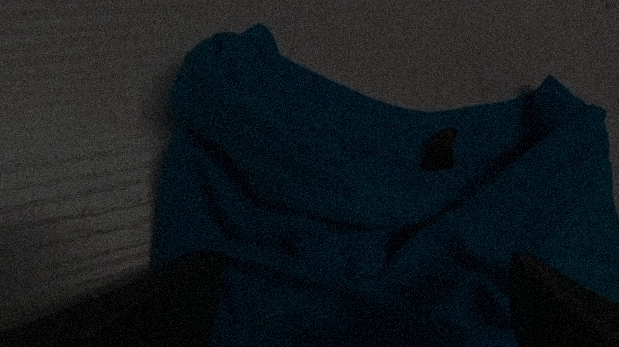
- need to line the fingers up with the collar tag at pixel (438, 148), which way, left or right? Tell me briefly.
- Right, that's it.
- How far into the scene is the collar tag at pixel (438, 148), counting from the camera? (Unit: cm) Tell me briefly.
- The camera is 19 cm from the collar tag at pixel (438, 148).
